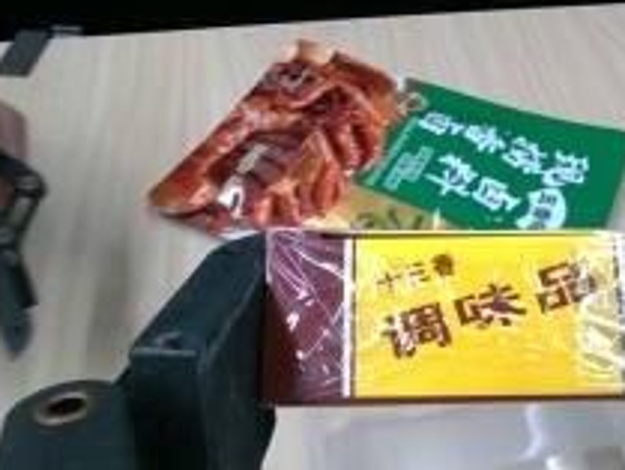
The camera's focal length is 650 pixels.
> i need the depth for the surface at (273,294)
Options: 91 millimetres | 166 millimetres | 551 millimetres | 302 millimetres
91 millimetres
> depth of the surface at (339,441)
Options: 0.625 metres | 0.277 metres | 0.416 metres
0.277 metres
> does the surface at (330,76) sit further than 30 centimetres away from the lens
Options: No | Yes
Yes
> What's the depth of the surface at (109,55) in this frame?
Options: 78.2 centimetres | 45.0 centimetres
45.0 centimetres
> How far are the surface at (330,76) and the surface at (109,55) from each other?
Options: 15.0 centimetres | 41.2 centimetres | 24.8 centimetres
15.0 centimetres
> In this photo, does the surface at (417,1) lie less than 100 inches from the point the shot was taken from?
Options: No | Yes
Yes
